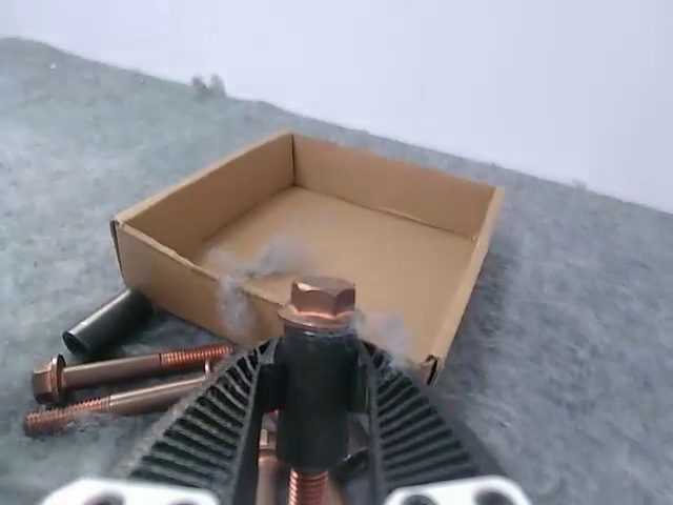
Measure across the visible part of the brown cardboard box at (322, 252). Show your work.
Real size ~ 15.5 cm
Opposite edges: (137, 205), (471, 291)
Apparent size = sqrt((471 - 137)**2 + (291 - 205)**2) = 345 px
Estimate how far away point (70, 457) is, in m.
0.169
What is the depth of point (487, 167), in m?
0.403
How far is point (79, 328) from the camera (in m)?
0.198
